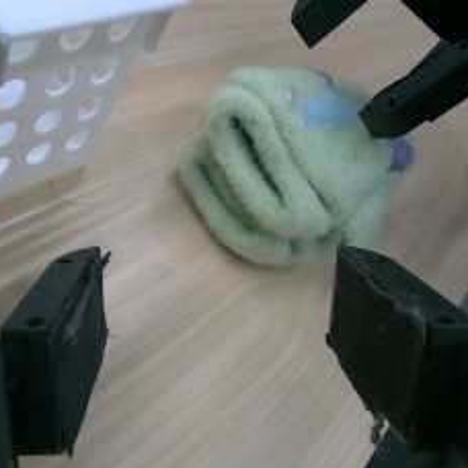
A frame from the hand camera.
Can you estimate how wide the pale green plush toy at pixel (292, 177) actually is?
8.5 cm
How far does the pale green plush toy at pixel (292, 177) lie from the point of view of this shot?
15.9 cm
